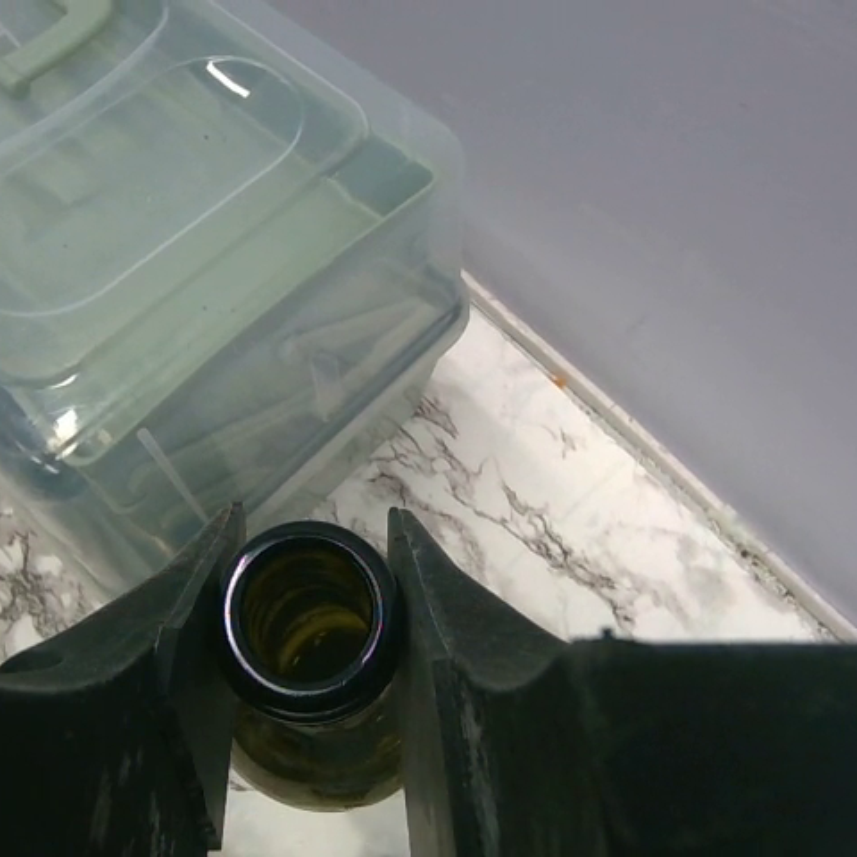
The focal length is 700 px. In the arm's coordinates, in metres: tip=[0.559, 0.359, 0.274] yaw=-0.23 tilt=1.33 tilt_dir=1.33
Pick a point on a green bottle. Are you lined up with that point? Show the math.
Green bottle: at (311, 624)
Where the gripper would land if it went straight down: (334, 680)
Gap right in the picture ~ -0.002 m
Gap up in the picture ~ -0.024 m, ignoring height (the point only appears above the landing spot because of the viewpoint)
Picture right, in the arm's axes = (cos(yaw), sin(yaw)) = (cos(-0.23), sin(-0.23)) = (0.974, -0.228)
Picture up, in the arm's axes = (-sin(yaw), cos(yaw)) = (0.228, 0.974)
Move = gap right * picture right + gap up * picture up = -0.002 * (0.974, -0.228) + (-0.024) * (0.228, 0.974) = (-0.007, -0.023) m
Target = tip + move = (0.559, 0.359) + (-0.007, -0.023) = (0.552, 0.336) m
Length of the move = sqrt((-0.007)**2 + (-0.023)**2) = 0.024 m
Lined up (within 0.02 m)? 0.024 >= 0.02, so no
